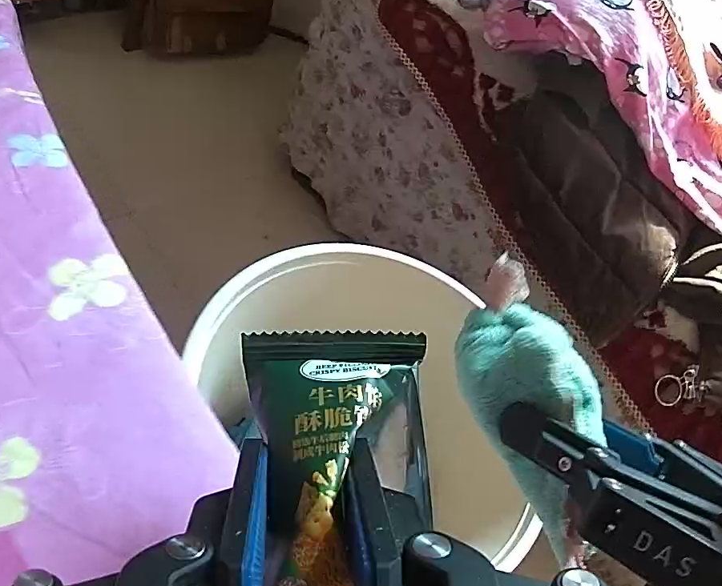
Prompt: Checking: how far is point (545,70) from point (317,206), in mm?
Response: 564 millimeters

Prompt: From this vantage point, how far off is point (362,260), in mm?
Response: 374 millimeters

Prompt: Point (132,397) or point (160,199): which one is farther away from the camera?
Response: point (160,199)

